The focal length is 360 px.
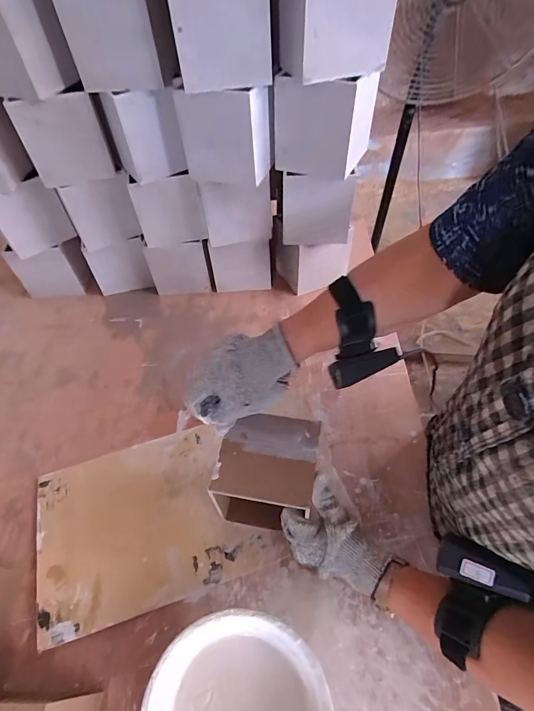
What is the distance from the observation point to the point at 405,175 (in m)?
2.48

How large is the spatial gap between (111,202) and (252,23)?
33.1 centimetres

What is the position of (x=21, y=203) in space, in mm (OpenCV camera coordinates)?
(-410, -239, 648)

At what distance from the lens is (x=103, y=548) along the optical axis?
0.42 m

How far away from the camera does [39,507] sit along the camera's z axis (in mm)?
461

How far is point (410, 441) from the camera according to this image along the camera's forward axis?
51.9cm

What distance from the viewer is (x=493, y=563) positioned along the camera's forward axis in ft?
0.93

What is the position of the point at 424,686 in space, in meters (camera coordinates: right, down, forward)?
(0.166, 0.347, 0.324)

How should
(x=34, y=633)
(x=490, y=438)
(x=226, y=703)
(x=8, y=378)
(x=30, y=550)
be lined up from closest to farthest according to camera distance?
(x=490, y=438), (x=226, y=703), (x=34, y=633), (x=30, y=550), (x=8, y=378)

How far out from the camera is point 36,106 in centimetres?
55.4

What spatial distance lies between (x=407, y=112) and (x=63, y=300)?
119.3 cm

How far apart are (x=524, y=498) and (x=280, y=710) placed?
0.32 metres

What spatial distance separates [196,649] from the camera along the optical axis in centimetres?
32.1

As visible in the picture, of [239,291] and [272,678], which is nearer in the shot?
[272,678]

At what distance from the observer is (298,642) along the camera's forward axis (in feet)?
1.02

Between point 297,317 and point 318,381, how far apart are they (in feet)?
0.74

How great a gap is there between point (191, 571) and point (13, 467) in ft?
1.06

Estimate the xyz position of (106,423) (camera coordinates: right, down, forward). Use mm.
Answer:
(-258, 116, 563)

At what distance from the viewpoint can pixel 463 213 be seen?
319 millimetres

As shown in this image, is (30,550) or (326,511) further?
(30,550)

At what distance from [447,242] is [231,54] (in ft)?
1.19

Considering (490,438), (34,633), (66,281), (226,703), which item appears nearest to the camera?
(490,438)

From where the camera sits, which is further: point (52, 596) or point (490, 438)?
point (52, 596)
